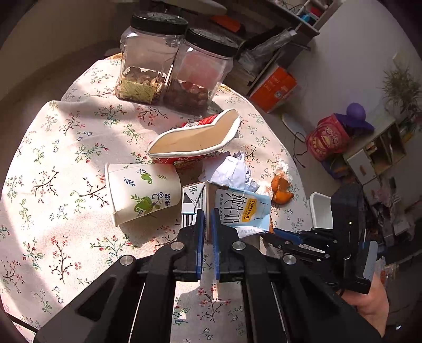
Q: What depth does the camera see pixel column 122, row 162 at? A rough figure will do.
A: Around 21 cm
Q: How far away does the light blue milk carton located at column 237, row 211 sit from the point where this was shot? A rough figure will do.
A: Around 15 cm
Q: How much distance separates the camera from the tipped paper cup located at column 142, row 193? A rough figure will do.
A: Around 15 cm
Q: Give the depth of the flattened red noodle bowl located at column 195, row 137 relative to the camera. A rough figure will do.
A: Around 17 cm
